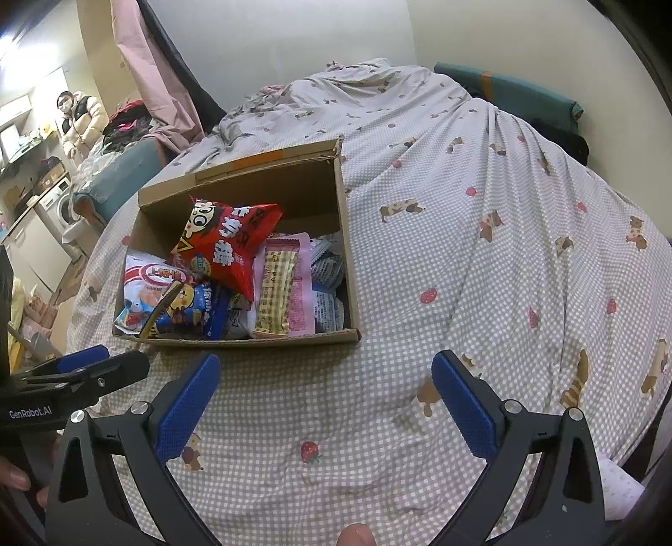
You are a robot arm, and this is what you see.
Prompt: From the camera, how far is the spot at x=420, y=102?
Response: Roughly 69.1cm.

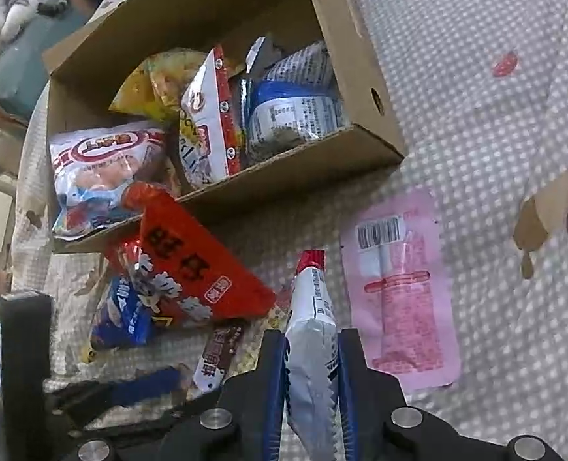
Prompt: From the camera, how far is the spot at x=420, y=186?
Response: Roughly 22.3cm.

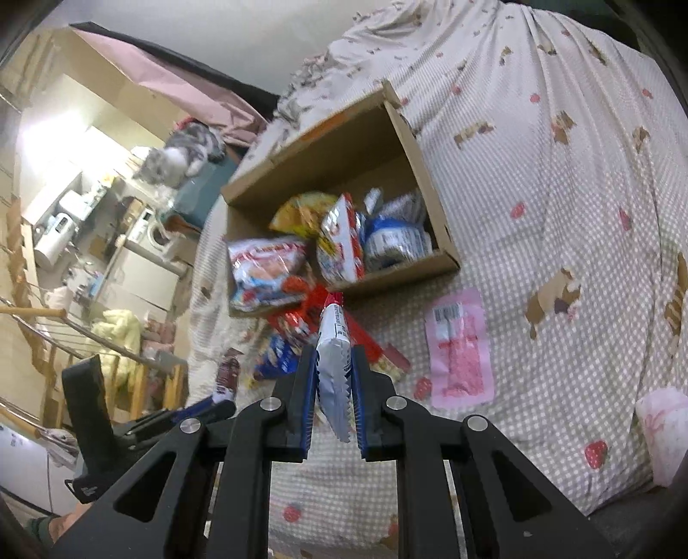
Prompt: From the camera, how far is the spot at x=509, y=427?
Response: Roughly 15.6cm.

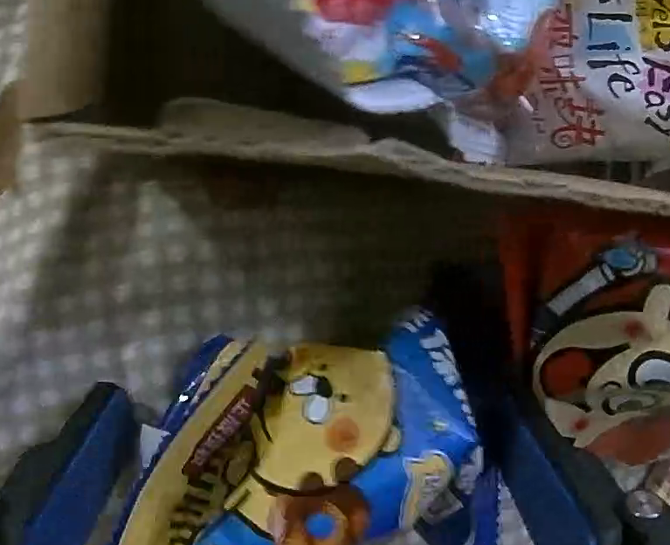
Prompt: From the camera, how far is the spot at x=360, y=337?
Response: Roughly 13.8cm.

